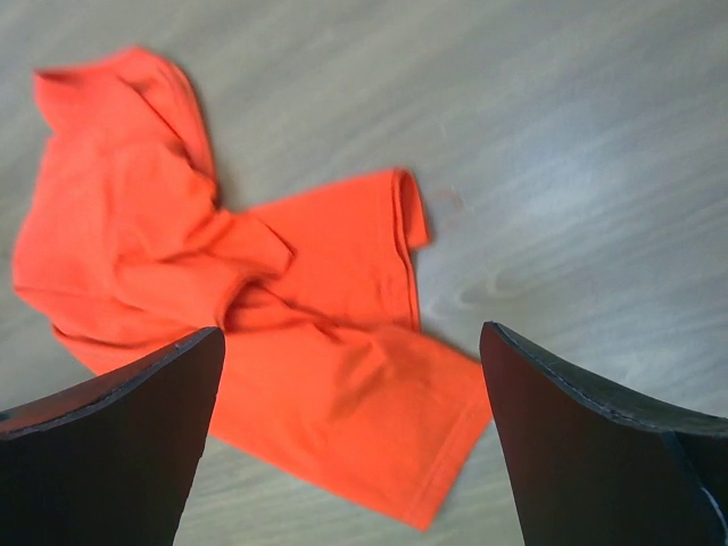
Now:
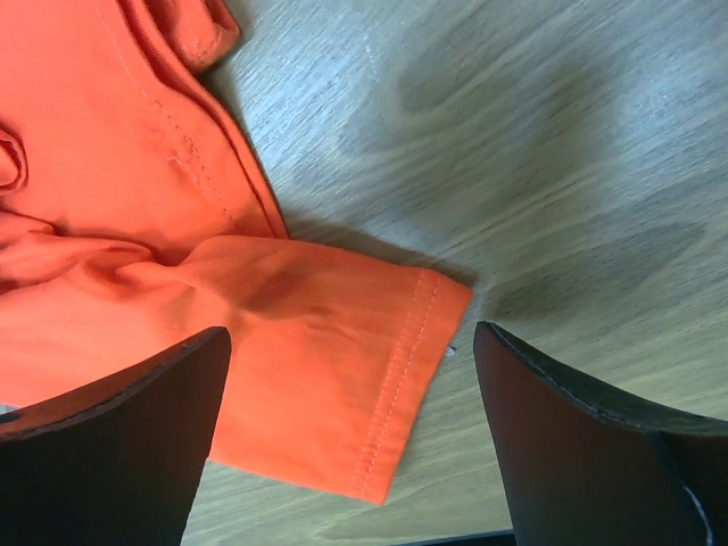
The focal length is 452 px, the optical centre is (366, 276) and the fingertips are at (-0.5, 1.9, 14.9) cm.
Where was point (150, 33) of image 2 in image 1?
[399, 230]
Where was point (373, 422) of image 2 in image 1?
[434, 464]
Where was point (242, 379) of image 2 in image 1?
[357, 421]
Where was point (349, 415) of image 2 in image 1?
[420, 456]
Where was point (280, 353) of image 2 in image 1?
[393, 403]
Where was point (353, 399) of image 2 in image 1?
[425, 445]
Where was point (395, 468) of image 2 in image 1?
[440, 502]
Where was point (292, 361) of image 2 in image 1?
[399, 410]
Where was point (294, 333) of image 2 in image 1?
[404, 393]
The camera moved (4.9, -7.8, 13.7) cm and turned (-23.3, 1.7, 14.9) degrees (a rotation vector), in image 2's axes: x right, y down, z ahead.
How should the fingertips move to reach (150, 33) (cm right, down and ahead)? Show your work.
Same point in image 1: (399, 230)
Lens distortion: small
Without the rotation = (399, 230) rotated by (23.3, -1.7, -14.9) degrees = (348, 20)
Shift in x = 348 - 150 = 198 px
Pixels from centre = 348 - 366 = -18 px
Depth = (focal length * move right - pixels from centre * move ahead) / shift = (452 * 4.9 - (-18) * 13.7) / 198 = (2214.8 - (-246.6)) / 198 = 2461.4 / 198 = 12.4 cm
Right of the camera ≈ -6.0 cm
Down from the camera ≈ -6.8 cm
Offset = (right, down, depth) - fingertips = (-6.0, -6.8, 12.4) - (-0.5, 1.9, 14.9) = (-5.5, -8.7, -2.5) cm
Would closing now pinch that exact spot? no
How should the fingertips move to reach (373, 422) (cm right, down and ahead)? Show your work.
Same point in image 1: (434, 464)
Lens distortion: small
Without the rotation = (434, 464) rotated by (23.3, -1.7, -14.9) degrees = (436, 252)
Shift in y = 252 - 422 = -170 px
Pixels from centre = 252 - 276 = -24 px
Depth = (focal length * move down - pixels from centre * move ahead) / shift = (452 * (-7.8) - (-24) * 13.7) / (-170) = (-3525.6 - (-328.8)) / (-170) = -3196.8 / (-170) = 18.8 cm
Right of the camera = (x - centre x) * depth / focal length = (373 - 366) * 18.8 / 452 = 0.3 cm
Down from the camera = (y - centre y) * depth / focal length = (422 - 276) * 18.8 / 452 = 6.1 cm
Offset = (right, down, depth) - fingertips = (0.3, 6.1, 18.8) - (-0.5, 1.9, 14.9) = (0.8, 4.2, 3.9) cm
Would closing now pinch that exact spot? no
